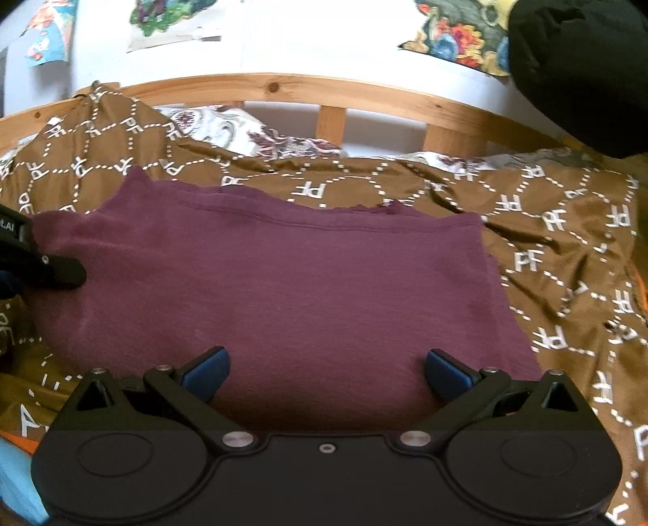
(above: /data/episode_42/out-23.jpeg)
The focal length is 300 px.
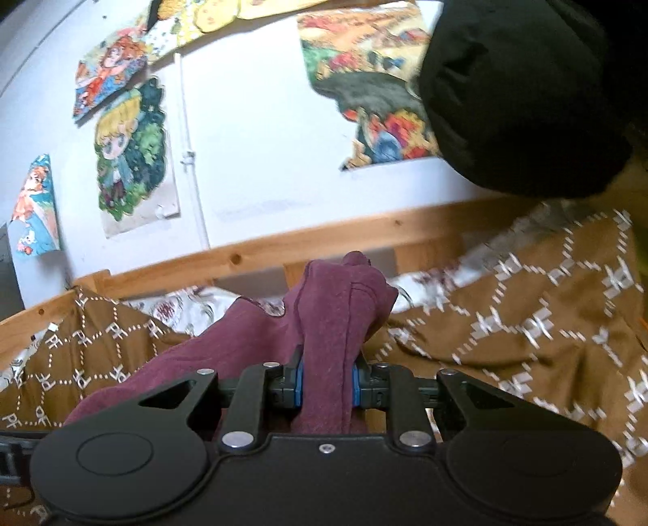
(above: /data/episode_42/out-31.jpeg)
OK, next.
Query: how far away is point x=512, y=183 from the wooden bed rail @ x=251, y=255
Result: 417 millimetres
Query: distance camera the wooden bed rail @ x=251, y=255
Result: 517 millimetres
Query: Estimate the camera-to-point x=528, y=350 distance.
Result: 221 millimetres
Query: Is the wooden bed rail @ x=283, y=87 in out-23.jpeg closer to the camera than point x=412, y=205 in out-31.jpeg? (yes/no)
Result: yes
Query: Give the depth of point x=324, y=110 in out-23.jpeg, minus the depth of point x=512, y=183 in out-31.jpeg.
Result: 201 millimetres
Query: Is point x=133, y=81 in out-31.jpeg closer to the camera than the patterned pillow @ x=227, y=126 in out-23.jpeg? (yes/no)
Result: no
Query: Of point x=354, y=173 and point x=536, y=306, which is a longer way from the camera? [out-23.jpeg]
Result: point x=354, y=173
